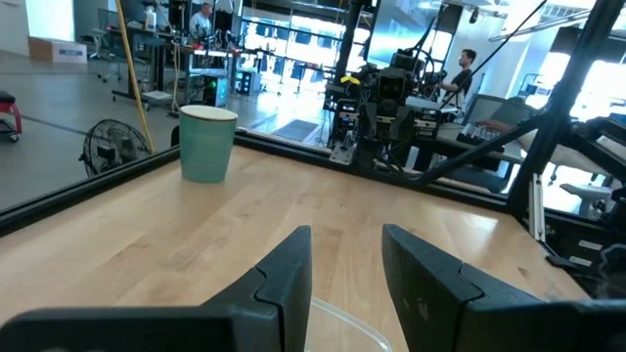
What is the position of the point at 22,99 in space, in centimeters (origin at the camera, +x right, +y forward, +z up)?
(-320.6, 343.6, 87.7)

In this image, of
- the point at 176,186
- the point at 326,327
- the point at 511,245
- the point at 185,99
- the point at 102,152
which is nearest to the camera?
the point at 326,327

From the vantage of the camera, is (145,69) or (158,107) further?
(145,69)

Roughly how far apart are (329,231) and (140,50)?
525.0cm

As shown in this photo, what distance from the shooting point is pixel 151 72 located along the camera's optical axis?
4685 millimetres

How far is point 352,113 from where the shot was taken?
1.982ft

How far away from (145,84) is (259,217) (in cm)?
518.2

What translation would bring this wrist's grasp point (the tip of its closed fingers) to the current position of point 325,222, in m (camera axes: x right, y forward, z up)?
(0.005, 0.390, -0.049)

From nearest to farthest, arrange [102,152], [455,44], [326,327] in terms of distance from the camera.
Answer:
[326,327] → [102,152] → [455,44]

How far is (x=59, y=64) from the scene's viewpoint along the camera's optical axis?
5150mm

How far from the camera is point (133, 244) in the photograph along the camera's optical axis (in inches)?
13.92

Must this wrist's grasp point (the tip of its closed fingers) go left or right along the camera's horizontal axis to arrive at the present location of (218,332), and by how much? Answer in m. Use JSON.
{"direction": "left", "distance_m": 0.021}

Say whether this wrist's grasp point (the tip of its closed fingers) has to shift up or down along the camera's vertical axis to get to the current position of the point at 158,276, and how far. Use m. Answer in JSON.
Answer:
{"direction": "down", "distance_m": 0.079}

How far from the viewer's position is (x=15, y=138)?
2.52 meters

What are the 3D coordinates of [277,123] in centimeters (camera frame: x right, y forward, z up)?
(-53.5, 442.9, 77.6)

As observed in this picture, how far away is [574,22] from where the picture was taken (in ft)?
12.07

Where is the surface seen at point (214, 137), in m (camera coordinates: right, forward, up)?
(-0.161, 0.507, 0.067)

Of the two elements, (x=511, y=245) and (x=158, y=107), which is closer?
(x=511, y=245)

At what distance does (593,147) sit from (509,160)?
0.38m

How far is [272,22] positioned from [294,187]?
14.537 feet

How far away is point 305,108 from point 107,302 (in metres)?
4.54

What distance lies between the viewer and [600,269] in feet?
1.79

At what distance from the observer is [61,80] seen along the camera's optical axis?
447.4 centimetres

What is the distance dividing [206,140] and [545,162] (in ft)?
2.26

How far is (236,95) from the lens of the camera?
16.390 feet

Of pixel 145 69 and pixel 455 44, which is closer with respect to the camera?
pixel 455 44

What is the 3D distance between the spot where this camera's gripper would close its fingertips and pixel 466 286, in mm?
50
